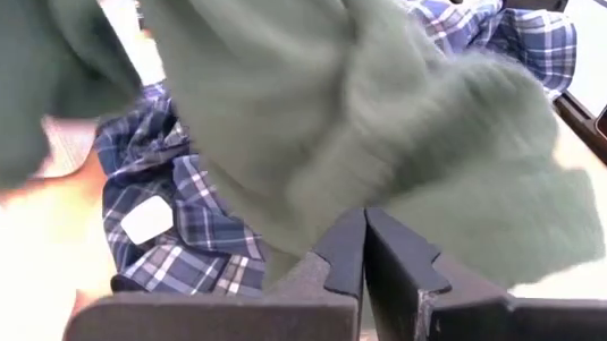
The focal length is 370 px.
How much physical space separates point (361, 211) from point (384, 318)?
0.029 m

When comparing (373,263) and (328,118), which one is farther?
(328,118)

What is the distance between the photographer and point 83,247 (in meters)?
0.329

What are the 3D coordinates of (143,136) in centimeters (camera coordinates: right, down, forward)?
(-16.5, -3.5, 38.6)

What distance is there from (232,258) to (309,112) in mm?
179

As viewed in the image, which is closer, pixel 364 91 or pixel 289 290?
pixel 289 290

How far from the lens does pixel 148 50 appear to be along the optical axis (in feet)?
1.861

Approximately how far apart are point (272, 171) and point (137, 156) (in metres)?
0.256

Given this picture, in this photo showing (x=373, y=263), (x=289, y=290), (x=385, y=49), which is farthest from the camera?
(x=385, y=49)

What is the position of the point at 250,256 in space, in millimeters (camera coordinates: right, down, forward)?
(-40, 66, 284)

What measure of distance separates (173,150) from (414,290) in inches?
11.85

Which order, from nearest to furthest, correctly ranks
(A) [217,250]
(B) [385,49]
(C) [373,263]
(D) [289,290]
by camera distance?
1. (D) [289,290]
2. (C) [373,263]
3. (B) [385,49]
4. (A) [217,250]

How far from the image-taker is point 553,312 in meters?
0.033

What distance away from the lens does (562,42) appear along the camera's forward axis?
36.0 cm

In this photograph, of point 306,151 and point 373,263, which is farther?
point 306,151

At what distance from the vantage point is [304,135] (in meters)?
0.146

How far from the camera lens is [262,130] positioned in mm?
146

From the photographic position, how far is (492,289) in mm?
59

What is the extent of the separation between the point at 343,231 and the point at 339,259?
15 mm

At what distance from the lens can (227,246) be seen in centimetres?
28.3

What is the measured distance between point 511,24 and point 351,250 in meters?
0.412

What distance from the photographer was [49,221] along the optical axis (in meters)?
0.353

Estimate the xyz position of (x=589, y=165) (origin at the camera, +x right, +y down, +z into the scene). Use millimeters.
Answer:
(267, -4, 327)
